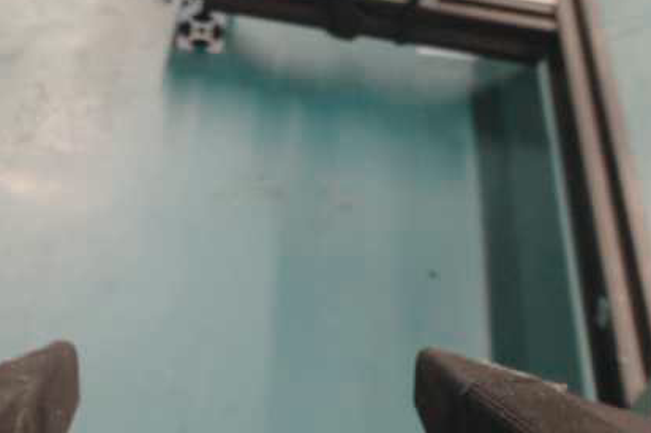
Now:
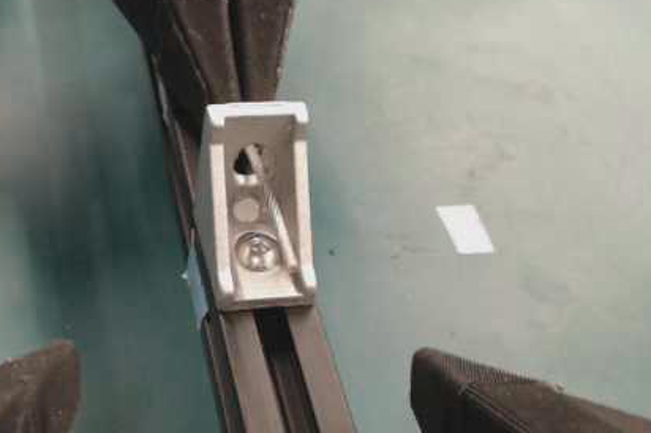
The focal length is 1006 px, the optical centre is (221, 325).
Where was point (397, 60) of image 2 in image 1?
out of view
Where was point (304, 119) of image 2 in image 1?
out of view
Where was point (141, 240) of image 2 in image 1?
hidden
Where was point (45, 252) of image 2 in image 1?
hidden
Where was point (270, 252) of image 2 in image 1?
out of view
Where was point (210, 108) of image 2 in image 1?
out of view
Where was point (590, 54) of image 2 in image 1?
out of view
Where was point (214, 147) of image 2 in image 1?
out of view
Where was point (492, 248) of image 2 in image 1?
out of view
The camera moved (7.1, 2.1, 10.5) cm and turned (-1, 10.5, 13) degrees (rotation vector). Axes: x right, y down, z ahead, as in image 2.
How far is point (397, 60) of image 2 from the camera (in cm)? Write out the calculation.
In image 1: out of view, so can't triangulate
Estimated depth ≈ 31.4 cm
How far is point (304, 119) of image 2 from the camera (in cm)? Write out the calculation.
In image 1: out of view, so can't triangulate
Estimated depth ≈ 18.5 cm
